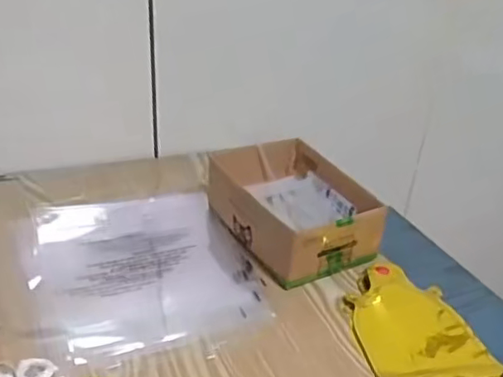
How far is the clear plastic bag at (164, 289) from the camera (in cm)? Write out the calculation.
Edge pixels: (41, 327), (259, 275)
Physical size ≈ 22.9 cm
Size in pixels = √((259 − 41)² + (327 − 275)²) = 224 px
Focal length ≈ 610 px
Distance from the camera = focal length × physical size ÷ size in pixels = 610 × 22.9 ÷ 224 = 62.4 cm
